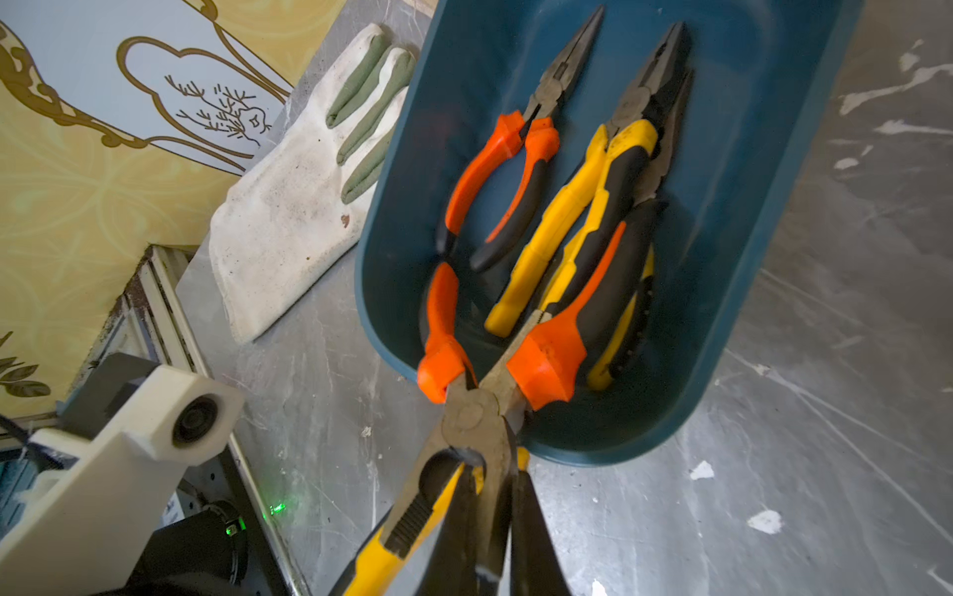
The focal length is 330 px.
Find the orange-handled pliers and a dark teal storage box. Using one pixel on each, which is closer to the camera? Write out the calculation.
Orange-handled pliers: pixel (527, 129), depth ≈ 20.0 cm
Dark teal storage box: pixel (769, 48), depth ≈ 15.9 cm
Compare the depths: 15.9 < 20.0
Closer: dark teal storage box
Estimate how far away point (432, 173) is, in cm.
19.2
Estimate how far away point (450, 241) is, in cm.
20.8
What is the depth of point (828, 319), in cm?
14.8
